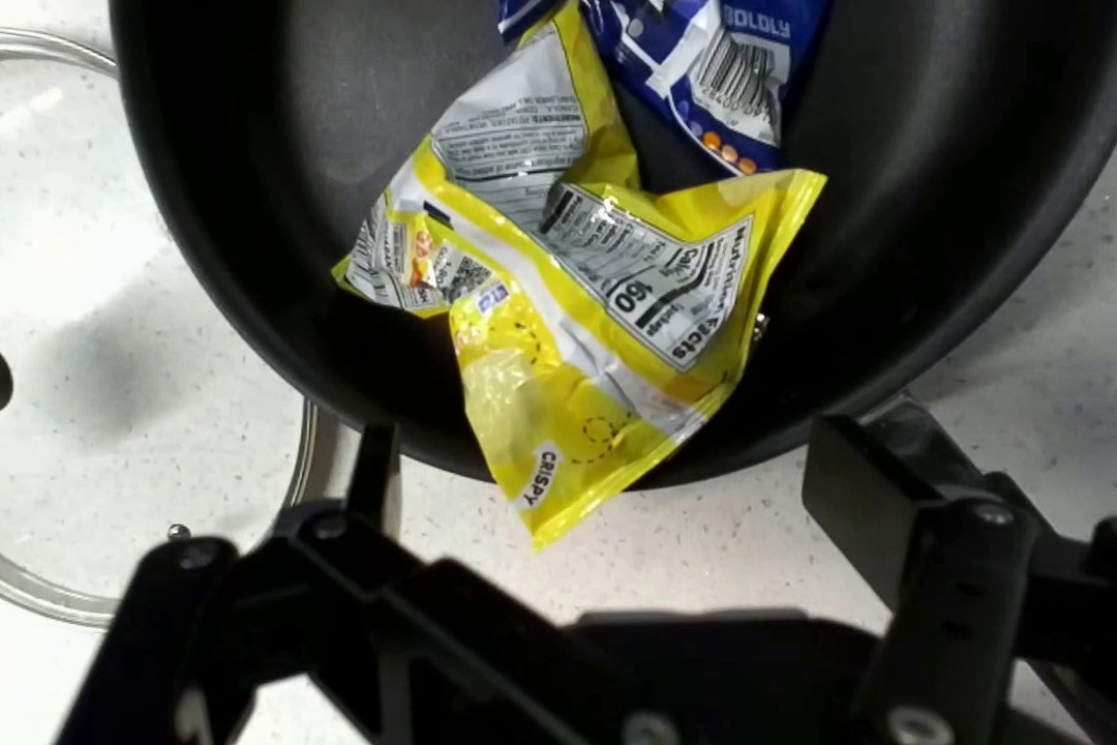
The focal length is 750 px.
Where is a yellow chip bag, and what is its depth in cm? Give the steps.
Pixel: (595, 277)
Opposite edges: (413, 153), (727, 398)
Size in the image = sqrt((727 - 413)^2 + (398 - 153)^2) = 398 px
Real size ≈ 11.3 cm
Depth = focal length * real size / size in the image = 750 * 11.3 / 398 = 21.3 cm
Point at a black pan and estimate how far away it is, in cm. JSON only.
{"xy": [954, 112], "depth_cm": 22.2}
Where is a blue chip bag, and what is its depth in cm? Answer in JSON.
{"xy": [705, 55], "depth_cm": 20.9}
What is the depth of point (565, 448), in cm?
21.3
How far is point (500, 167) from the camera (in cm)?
22.0
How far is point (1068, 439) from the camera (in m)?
0.248
